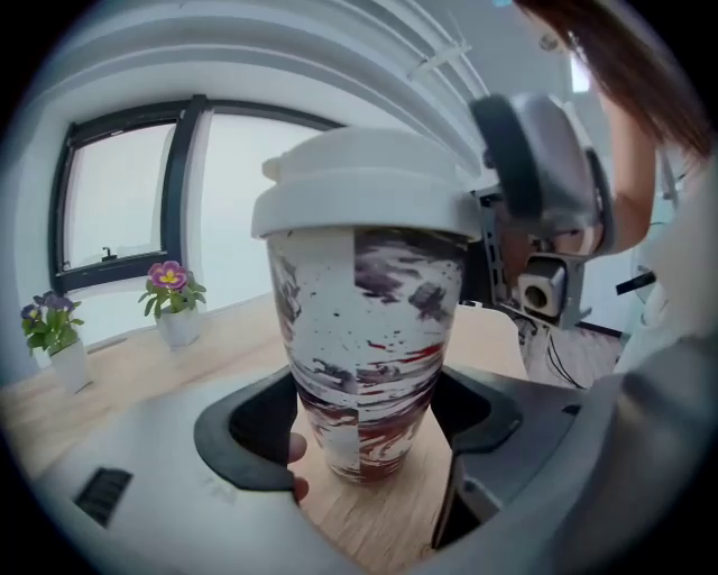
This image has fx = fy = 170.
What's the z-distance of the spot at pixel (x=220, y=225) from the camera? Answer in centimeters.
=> 70.0cm
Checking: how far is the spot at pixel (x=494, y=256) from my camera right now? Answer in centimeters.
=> 12.0cm
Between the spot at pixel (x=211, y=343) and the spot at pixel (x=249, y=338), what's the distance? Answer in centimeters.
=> 7.6cm
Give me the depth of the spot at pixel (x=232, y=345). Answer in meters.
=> 0.250m
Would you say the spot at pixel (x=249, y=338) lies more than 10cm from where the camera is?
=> yes
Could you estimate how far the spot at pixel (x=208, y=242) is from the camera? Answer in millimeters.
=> 679mm
